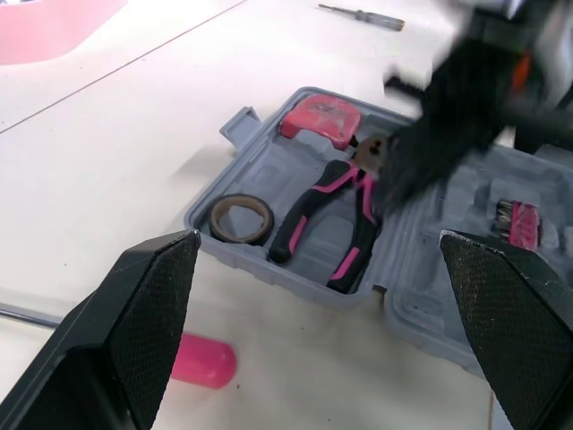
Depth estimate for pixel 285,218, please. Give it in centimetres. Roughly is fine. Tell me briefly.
24 centimetres.

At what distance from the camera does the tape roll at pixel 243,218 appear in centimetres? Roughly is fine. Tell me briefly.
24 centimetres.

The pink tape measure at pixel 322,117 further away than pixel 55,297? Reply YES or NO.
YES

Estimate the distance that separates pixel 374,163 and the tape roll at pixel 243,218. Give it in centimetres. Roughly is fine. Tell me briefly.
I'd say 11 centimetres.

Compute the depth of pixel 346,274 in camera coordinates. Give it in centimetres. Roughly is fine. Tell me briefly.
21 centimetres or so.

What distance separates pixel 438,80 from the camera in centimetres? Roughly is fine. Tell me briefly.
Roughly 18 centimetres.

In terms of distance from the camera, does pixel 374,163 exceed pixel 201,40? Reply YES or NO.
NO

